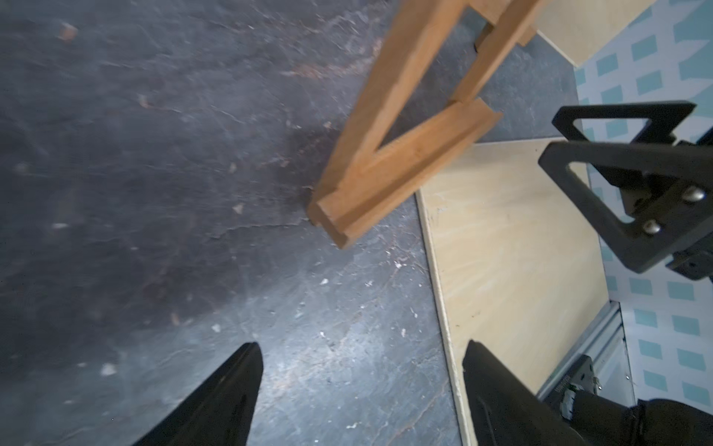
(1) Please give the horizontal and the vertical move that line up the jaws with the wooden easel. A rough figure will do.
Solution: right: 0.01 m, up: 0.04 m
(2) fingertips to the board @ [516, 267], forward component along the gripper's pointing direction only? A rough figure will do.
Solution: 0.19 m
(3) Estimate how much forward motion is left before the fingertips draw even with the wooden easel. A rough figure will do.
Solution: 0.08 m
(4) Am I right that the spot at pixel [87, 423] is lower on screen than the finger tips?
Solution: yes
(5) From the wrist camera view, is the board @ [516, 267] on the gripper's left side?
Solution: no
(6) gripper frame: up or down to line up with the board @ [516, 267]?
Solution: down
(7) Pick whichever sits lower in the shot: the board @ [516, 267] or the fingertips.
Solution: the fingertips
